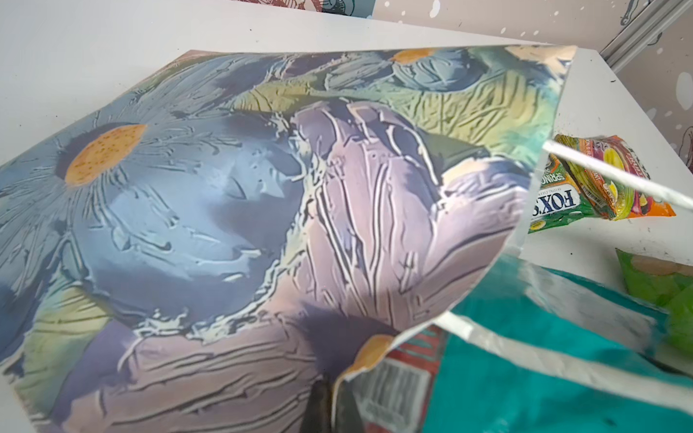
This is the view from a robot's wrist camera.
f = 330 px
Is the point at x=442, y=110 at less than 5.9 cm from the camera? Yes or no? No
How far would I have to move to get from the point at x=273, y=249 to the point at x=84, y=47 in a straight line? Approximately 42.0 cm
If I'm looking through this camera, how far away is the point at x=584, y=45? Approximately 72.2 cm
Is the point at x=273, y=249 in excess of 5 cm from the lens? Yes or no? Yes
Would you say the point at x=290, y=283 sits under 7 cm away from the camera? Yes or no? No
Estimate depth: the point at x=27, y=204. Approximately 13.3 cm
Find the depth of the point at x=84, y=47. Approximately 35.3 cm
